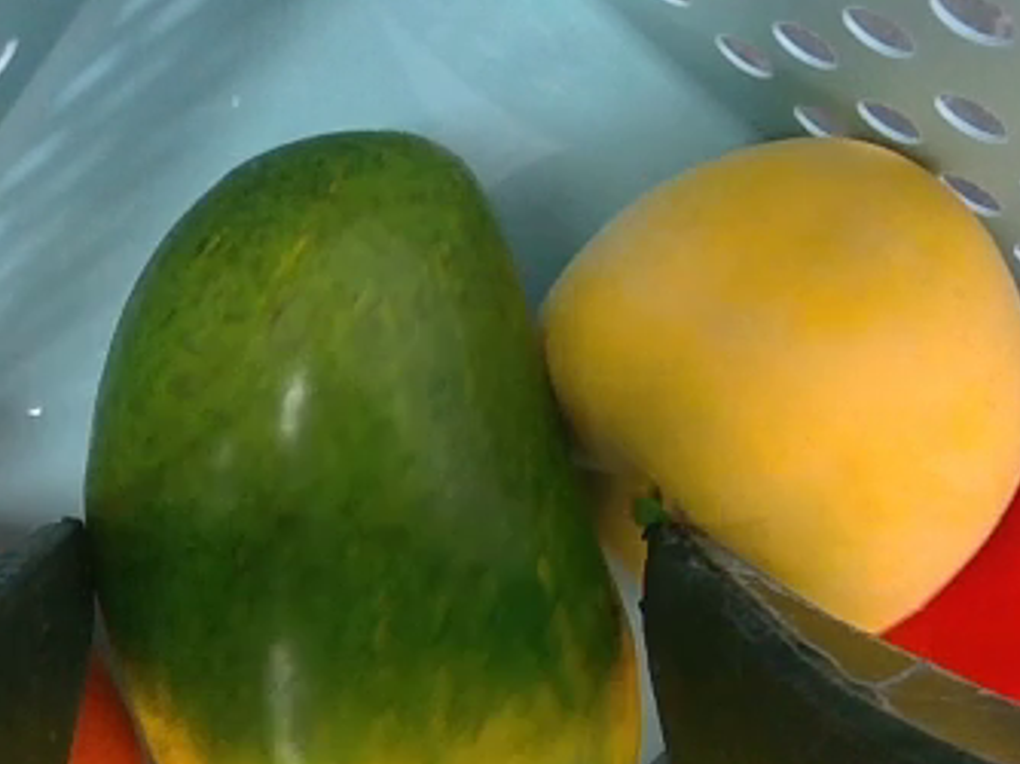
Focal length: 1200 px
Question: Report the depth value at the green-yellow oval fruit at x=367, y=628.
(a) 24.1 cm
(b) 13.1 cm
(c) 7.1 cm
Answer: b

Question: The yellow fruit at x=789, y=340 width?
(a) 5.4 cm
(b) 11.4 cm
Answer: a

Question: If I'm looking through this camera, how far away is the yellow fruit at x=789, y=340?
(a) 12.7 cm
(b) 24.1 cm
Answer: a

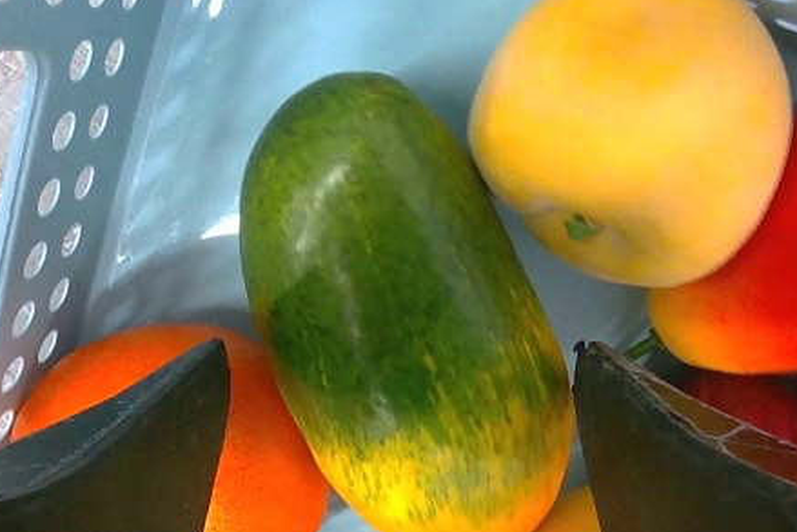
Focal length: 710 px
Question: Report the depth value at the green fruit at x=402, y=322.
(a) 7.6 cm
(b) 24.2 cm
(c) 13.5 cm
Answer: c

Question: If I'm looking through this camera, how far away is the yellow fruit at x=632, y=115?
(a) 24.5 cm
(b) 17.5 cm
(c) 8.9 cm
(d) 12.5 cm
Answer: d

